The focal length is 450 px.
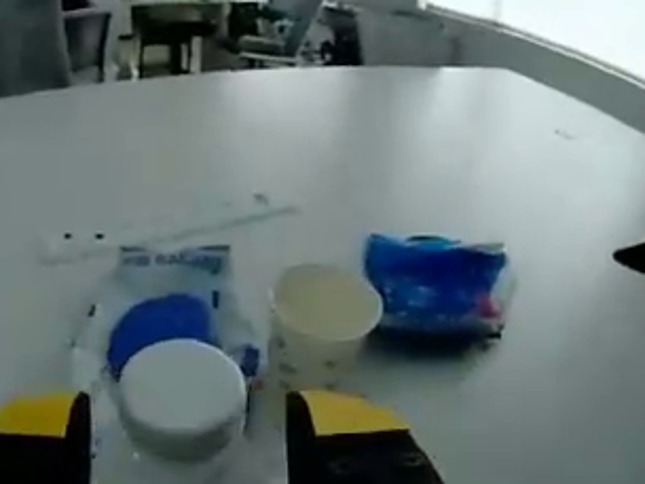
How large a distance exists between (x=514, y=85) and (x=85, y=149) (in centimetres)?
117.9

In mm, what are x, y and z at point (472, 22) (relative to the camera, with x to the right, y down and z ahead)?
(906, -1165, 2214)

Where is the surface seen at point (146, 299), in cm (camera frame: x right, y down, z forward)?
(-13.9, 4.8, 34.1)

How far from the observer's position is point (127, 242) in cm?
42.2

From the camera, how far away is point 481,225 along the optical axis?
1.764 feet

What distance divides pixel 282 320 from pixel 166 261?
0.157m

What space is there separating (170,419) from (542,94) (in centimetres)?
137.2

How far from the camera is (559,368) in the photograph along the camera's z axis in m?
0.360

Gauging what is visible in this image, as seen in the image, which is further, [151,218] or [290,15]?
[290,15]

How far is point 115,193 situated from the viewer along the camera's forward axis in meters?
0.490

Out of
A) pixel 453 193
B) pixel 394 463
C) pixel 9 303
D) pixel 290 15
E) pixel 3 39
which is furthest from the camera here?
pixel 290 15

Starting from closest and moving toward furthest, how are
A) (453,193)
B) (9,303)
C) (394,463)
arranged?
(394,463)
(9,303)
(453,193)

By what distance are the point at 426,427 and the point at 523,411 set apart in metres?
0.089

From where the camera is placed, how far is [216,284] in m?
0.375

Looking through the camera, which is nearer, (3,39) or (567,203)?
(567,203)

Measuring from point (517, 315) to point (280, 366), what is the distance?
9.80 inches

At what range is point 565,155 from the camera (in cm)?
78.5

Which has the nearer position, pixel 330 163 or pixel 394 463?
pixel 394 463

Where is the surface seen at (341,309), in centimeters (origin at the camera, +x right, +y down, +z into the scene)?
(1.3, 4.3, 28.9)

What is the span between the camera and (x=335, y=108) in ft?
2.649

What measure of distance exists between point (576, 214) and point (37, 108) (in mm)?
932

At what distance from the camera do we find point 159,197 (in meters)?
0.494

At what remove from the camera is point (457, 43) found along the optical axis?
7.599 feet
